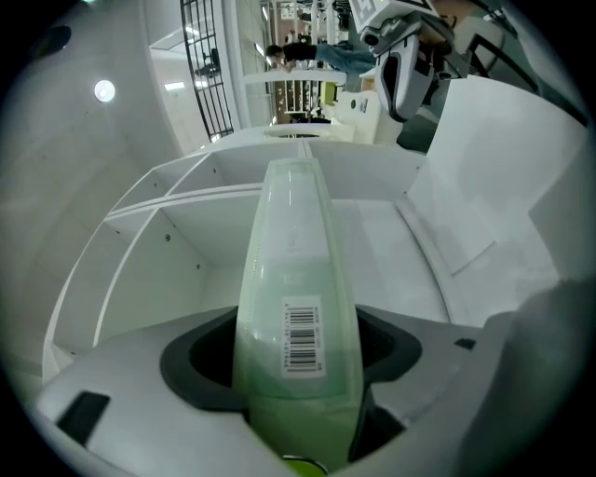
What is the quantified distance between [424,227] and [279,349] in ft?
2.202

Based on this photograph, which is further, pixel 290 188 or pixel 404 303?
pixel 404 303

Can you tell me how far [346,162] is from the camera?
0.464 m

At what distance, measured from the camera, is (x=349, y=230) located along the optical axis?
19.20 inches

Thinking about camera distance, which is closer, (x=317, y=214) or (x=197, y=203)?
(x=317, y=214)

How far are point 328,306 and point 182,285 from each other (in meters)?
0.345

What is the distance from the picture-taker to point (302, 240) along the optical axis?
103mm

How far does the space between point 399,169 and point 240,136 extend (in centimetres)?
170.2

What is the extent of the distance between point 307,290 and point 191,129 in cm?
569.0

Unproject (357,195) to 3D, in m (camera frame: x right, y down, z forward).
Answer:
(0.262, -0.187, 0.579)

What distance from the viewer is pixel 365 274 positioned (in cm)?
37.8

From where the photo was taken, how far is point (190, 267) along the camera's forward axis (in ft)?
0.977

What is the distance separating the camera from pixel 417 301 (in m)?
0.316

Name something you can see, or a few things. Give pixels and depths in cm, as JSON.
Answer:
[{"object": "box", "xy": [293, 279], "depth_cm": 8.8}]

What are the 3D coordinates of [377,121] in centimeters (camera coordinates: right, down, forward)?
(54.0, -78.5, 71.3)

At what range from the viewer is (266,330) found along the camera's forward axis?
71 mm

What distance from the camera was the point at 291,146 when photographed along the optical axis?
40.1 cm

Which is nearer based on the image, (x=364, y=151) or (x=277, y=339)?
(x=277, y=339)
